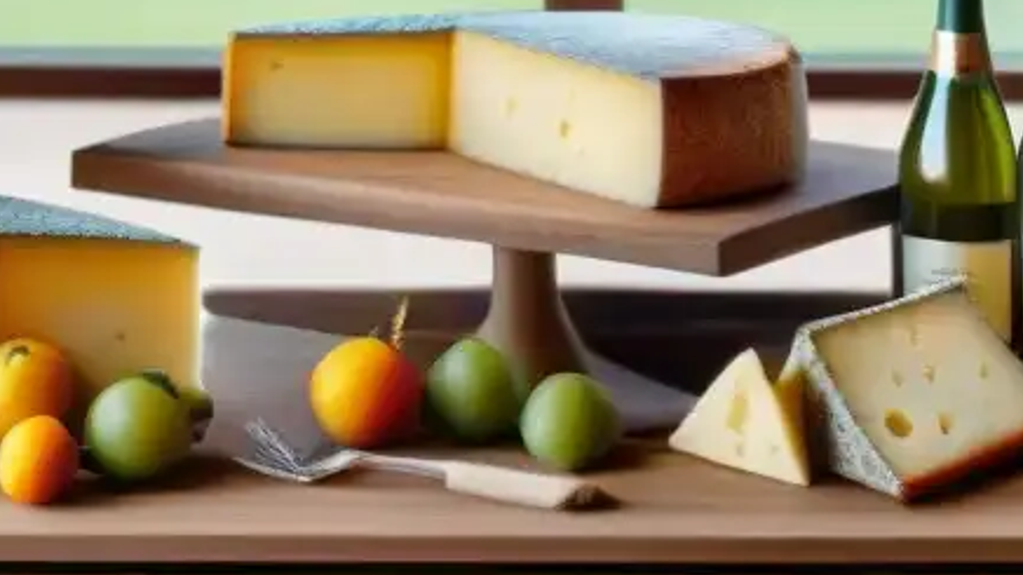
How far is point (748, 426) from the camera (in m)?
1.975
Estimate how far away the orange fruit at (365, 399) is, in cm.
202.1
